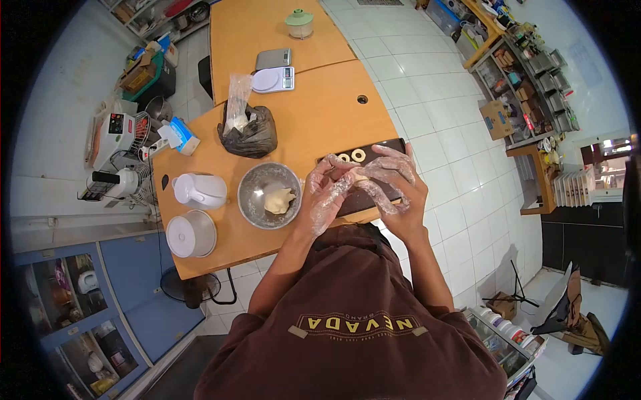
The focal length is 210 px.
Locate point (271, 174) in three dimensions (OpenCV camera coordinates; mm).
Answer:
(-204, -128, 775)

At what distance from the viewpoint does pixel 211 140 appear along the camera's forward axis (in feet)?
2.615

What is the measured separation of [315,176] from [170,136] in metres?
0.816

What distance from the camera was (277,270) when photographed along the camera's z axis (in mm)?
365

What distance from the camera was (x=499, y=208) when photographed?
4.673 ft

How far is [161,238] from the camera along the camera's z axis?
1056 mm

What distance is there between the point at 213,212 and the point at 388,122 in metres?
0.840

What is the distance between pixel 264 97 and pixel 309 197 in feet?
2.296

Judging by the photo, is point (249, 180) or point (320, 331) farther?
point (249, 180)

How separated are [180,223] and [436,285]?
2.776 ft

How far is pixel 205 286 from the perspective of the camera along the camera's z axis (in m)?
1.311

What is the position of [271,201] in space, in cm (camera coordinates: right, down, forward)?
(-19.6, -2.2, 74.6)

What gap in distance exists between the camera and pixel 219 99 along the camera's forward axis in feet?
2.589

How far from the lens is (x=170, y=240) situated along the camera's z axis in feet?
2.152

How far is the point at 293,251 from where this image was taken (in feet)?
1.147

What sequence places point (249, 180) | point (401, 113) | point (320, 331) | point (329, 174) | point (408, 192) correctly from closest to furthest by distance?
point (320, 331) < point (408, 192) < point (329, 174) < point (249, 180) < point (401, 113)

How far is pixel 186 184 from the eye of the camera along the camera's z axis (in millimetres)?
586

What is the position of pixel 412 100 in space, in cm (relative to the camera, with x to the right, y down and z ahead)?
(76.6, -92.8, 149.1)

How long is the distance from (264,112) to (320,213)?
580 mm

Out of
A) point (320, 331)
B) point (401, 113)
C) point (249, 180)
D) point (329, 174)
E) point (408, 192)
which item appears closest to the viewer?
point (320, 331)

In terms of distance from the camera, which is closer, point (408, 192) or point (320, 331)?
point (320, 331)

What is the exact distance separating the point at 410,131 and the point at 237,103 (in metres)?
1.321
